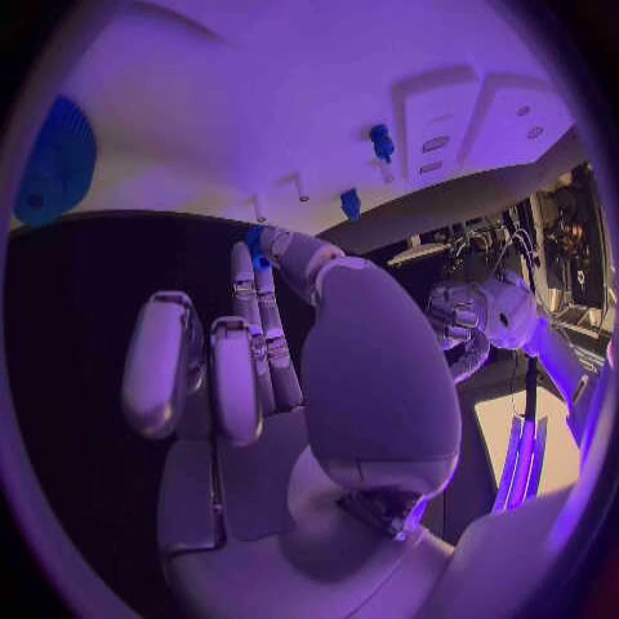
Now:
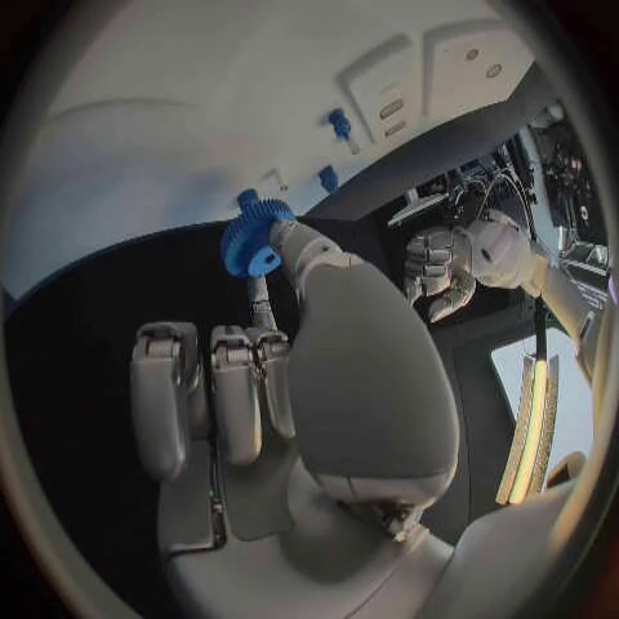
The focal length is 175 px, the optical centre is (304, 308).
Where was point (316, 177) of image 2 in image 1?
[337, 198]
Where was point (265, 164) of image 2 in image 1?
[289, 165]
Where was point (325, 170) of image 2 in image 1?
[348, 193]
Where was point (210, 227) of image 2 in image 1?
[214, 223]
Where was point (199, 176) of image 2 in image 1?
[210, 155]
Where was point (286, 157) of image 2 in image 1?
[314, 165]
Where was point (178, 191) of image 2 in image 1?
[183, 168]
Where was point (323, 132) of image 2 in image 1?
[360, 148]
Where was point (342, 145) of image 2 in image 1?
[374, 169]
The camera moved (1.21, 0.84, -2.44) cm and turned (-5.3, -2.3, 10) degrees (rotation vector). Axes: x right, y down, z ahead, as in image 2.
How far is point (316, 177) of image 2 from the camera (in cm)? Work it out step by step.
Same point in image 1: (337, 198)
Lens distortion: too large to triangulate
Estimated depth ≈ 19.3 cm
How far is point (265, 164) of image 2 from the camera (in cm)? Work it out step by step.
Same point in image 1: (289, 165)
Lens distortion: too large to triangulate
Estimated depth ≈ 13.0 cm
